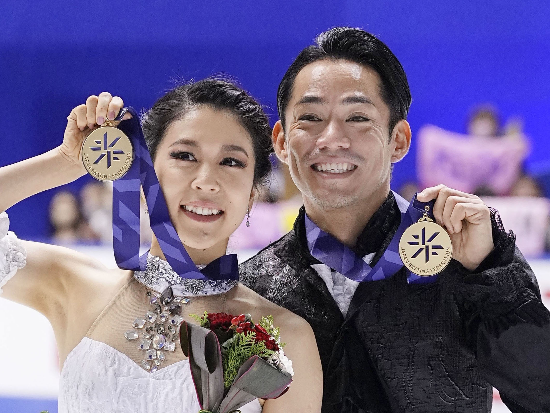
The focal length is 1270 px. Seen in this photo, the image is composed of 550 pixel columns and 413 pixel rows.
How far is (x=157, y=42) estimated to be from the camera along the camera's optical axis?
26.6 feet

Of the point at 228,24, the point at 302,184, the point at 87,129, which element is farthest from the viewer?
the point at 228,24

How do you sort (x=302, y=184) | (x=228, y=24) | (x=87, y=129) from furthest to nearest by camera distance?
(x=228, y=24), (x=302, y=184), (x=87, y=129)

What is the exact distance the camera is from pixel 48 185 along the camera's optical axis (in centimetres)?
441

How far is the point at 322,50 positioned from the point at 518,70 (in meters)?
3.64

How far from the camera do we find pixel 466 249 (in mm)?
4512

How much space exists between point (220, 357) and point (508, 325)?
138 centimetres

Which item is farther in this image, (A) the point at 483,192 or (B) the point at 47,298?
(A) the point at 483,192

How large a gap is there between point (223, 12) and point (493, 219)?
3.88 m

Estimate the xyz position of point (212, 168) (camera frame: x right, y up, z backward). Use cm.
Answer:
(-22, 13, -444)

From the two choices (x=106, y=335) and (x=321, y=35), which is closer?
(x=106, y=335)

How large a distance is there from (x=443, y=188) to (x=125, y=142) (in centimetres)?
110

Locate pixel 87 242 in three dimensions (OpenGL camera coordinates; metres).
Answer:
(-1.38, -0.27, -9.33)

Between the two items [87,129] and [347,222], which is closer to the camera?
[87,129]

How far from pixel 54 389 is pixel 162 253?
15.0 ft

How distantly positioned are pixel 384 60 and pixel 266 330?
1.81m

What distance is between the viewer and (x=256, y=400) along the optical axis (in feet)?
13.9

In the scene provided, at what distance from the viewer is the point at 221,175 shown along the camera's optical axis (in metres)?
4.44

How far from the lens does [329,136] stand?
4.75m

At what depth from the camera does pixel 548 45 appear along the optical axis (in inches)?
326

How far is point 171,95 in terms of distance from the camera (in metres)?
4.87

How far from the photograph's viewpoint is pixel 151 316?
4351 millimetres

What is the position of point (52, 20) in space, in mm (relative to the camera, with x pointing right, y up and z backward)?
(-1456, 1220, -8319)
